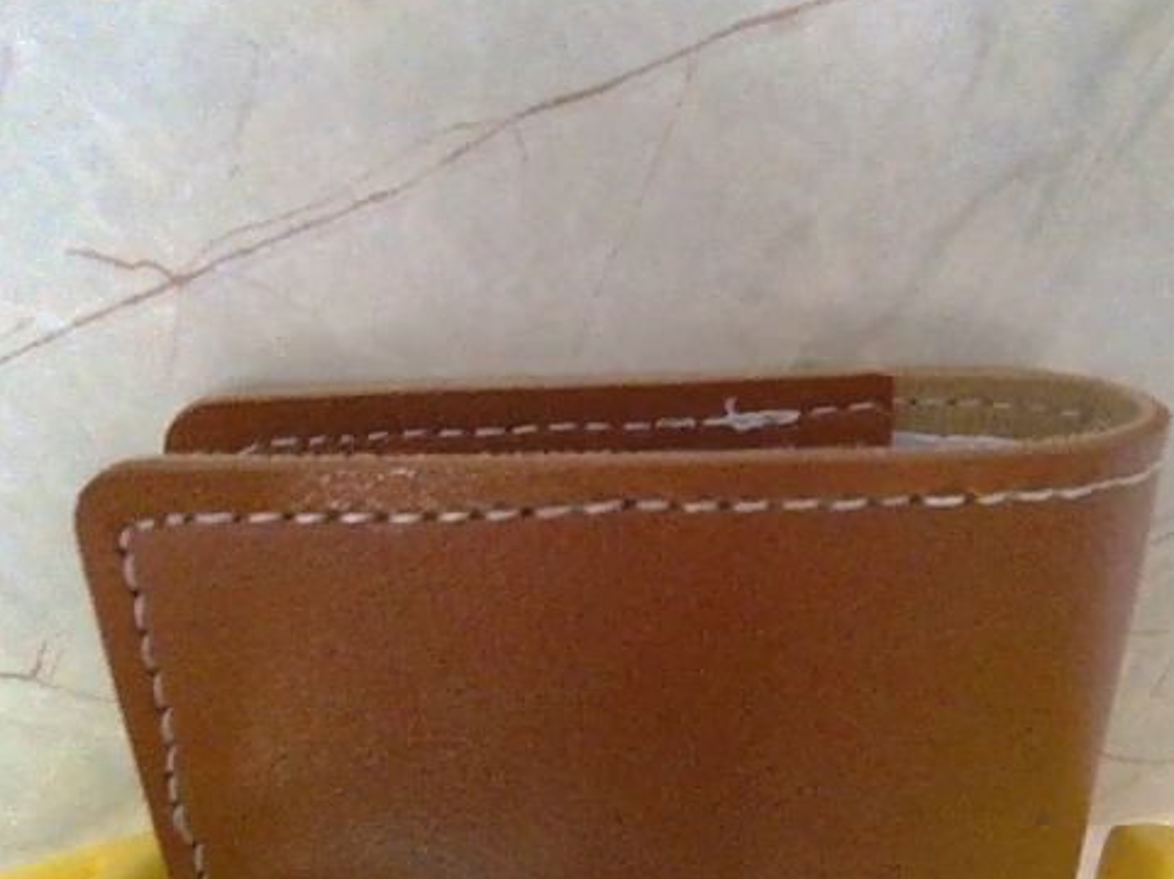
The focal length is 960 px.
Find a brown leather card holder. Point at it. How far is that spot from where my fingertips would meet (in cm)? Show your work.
Where the fingertips would meet: pixel (655, 878), depth ≈ 9.3 cm
Brown leather card holder: pixel (616, 736), depth ≈ 6.5 cm
Ahead = object depth - fingertip depth = 6.5 - 9.3 = -2.8 cm
Right of the fingertips ≈ -0.3 cm
Down from the fingertips ≈ -2.0 cm
Distance = sqrt(ahead^2 + right^2 + down^2) = sqrt((-2.8)^2 + (-0.3)^2 + (-2.0)^2) = 3.5 cm
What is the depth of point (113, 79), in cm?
6.7
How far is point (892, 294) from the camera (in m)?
0.077
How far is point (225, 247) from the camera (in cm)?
7.2
